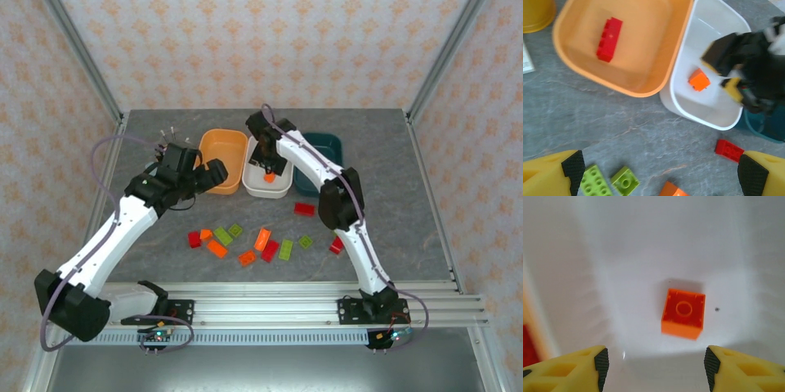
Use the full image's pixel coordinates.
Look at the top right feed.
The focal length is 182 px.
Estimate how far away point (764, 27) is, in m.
0.526
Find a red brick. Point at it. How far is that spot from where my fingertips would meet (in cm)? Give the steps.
Where the fingertips would meet: pixel (661, 159), depth ≈ 9.4 cm
Red brick: pixel (609, 39), depth ≈ 27.3 cm
Forward = object depth − fingertip depth = 27.3 − 9.4 = 17.9 cm
Right of the fingertips ≈ -7.6 cm
Down from the fingertips ≈ -11.5 cm
Distance = √(forward² + right² + down²) = √(17.9² + (-7.6)² + (-11.5)²) = 22.6 cm
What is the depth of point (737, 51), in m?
0.227
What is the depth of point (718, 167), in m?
0.385
